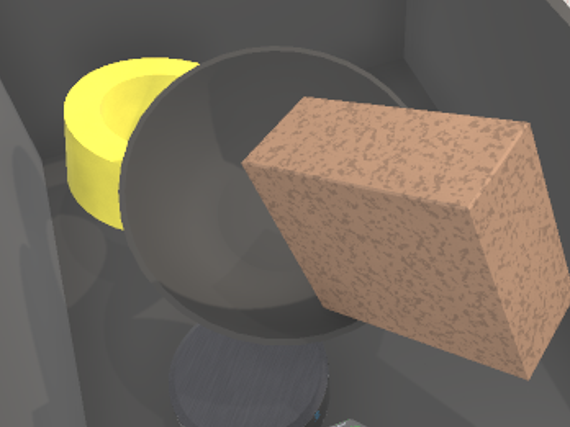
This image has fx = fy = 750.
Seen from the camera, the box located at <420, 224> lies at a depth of twenty-six centimetres.
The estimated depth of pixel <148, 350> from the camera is forty-five centimetres.
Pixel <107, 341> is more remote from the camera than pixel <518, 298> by nineteen centimetres.
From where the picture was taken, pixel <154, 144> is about thirty-nine centimetres away.
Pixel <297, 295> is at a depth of thirty-nine centimetres.
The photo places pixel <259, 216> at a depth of forty-one centimetres.
